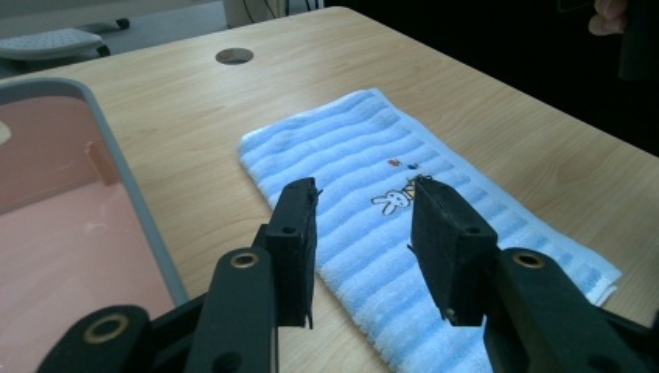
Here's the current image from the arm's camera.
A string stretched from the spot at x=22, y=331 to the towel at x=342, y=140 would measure 25 cm.
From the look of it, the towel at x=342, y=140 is 30 cm from the camera.
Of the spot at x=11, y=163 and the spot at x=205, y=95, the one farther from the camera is the spot at x=205, y=95.
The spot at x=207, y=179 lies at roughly 29 cm from the camera.
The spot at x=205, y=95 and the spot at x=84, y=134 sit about 15 cm from each other.
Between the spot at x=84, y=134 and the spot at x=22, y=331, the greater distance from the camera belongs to the spot at x=84, y=134.
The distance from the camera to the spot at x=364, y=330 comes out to 20 cm.
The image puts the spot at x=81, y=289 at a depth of 21 cm.
